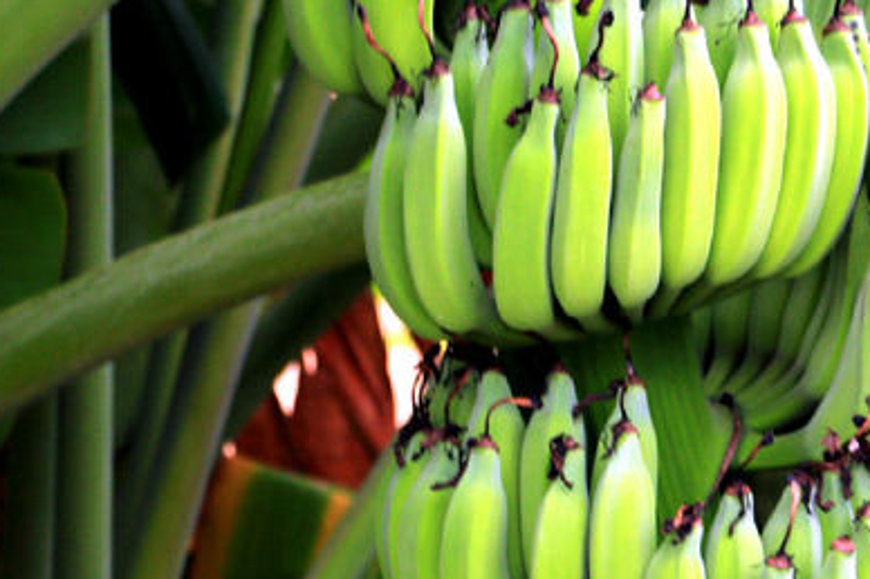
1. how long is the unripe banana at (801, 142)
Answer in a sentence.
The estimated length of the unripe banana at (801, 142) is 112 mm.
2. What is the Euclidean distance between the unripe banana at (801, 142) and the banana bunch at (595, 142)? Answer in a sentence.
Between the unripe banana at (801, 142) and the banana bunch at (595, 142), the distance is 94 mm.
